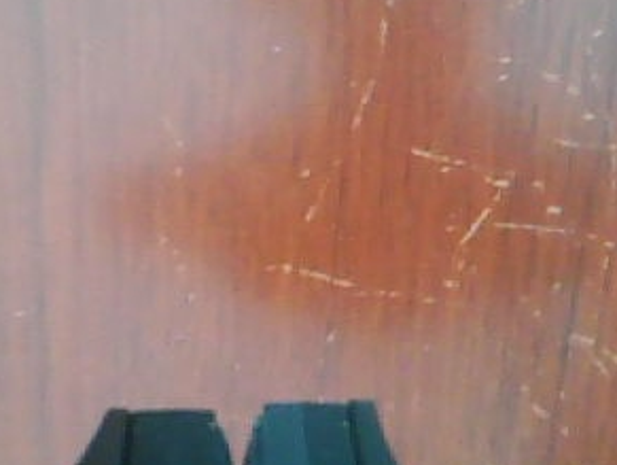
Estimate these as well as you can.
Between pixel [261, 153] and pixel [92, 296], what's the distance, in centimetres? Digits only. 5
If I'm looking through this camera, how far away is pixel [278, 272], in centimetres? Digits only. 21
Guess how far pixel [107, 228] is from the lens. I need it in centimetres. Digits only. 21
